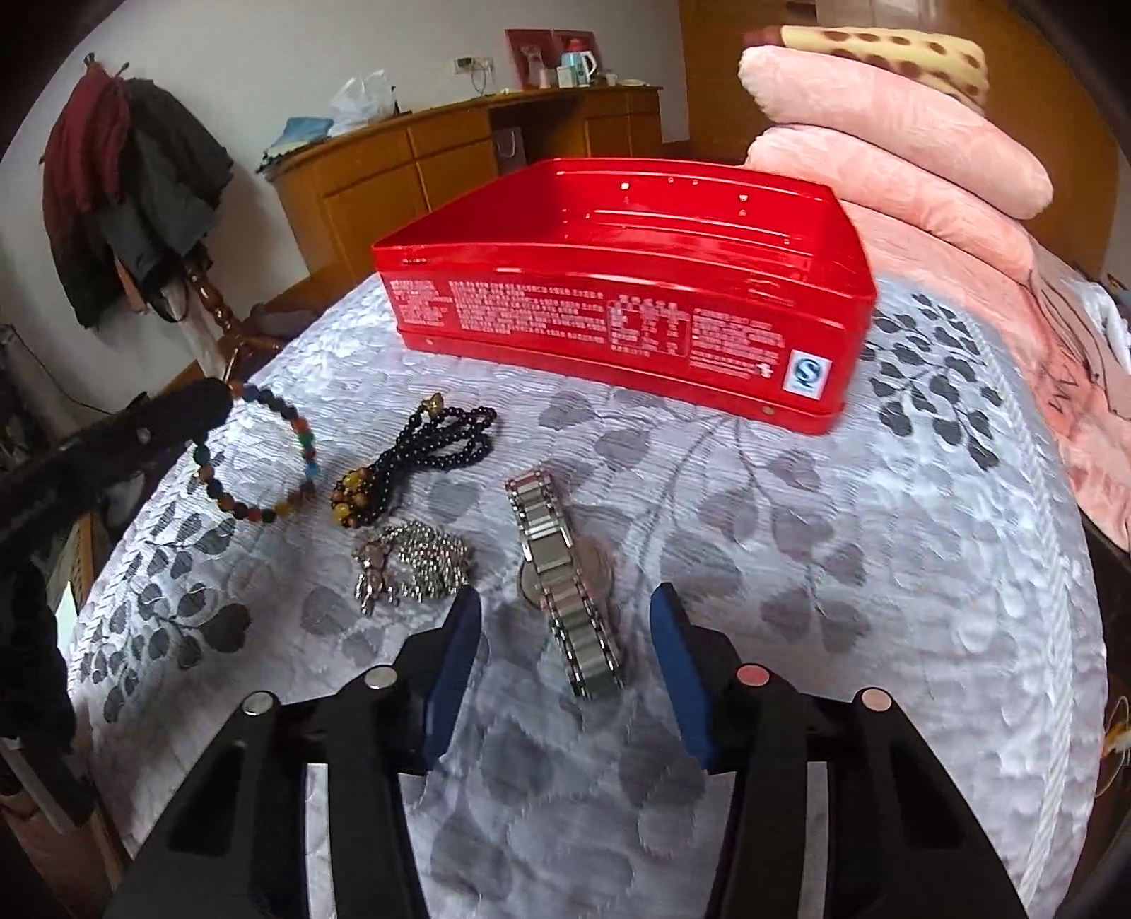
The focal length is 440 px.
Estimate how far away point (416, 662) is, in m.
0.085
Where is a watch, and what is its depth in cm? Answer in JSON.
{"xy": [583, 633], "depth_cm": 12.2}
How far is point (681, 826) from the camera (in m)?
0.088
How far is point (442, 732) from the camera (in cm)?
7.4
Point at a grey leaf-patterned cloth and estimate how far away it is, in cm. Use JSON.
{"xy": [905, 550], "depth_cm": 12.7}
